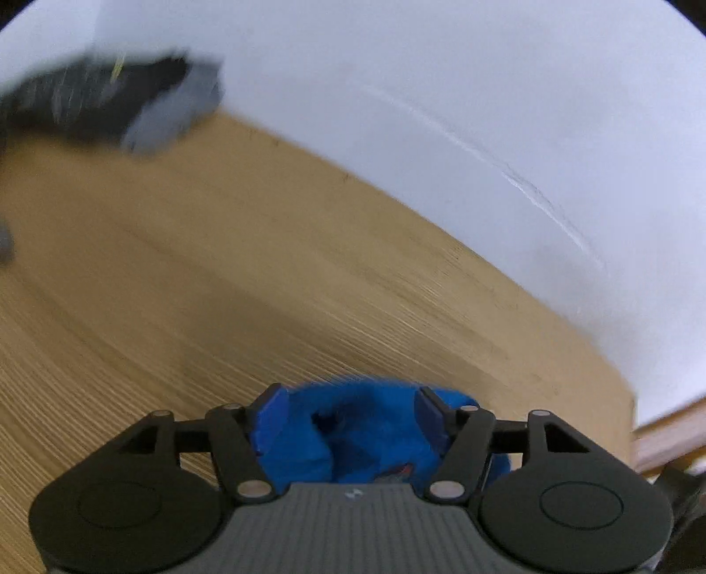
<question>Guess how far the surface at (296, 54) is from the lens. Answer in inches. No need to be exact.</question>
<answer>Maybe 15 in.</answer>
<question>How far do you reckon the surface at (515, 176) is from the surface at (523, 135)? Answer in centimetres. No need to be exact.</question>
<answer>About 7 cm.</answer>
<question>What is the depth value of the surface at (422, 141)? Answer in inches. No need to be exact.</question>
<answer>Close to 18 in.</answer>
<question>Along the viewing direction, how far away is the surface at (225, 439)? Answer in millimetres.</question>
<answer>The camera is 77 mm from the surface at (225, 439).</answer>
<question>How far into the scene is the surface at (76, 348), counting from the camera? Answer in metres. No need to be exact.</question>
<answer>I'd say 0.24 m.</answer>
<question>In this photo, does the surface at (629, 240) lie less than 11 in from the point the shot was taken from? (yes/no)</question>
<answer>no</answer>
